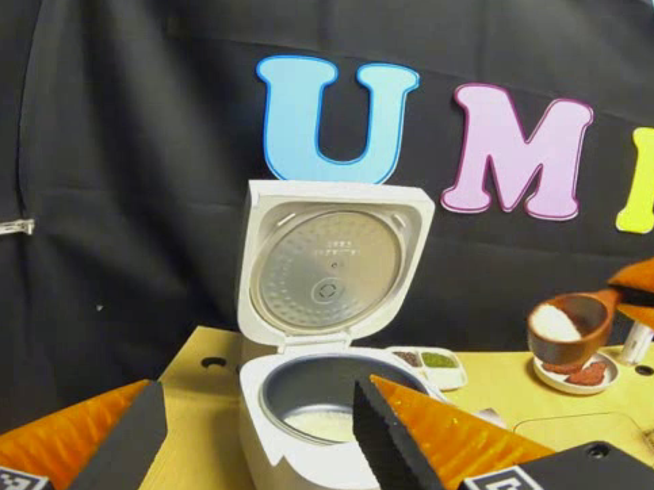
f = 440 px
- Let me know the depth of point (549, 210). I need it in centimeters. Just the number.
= 90.0
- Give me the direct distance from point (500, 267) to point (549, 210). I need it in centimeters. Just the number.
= 18.4
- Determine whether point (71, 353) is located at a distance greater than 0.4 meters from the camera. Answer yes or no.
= Yes.
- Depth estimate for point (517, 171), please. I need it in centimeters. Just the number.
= 87.1
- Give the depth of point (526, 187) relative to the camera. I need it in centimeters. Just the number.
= 88.3
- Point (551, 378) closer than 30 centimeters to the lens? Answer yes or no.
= No.
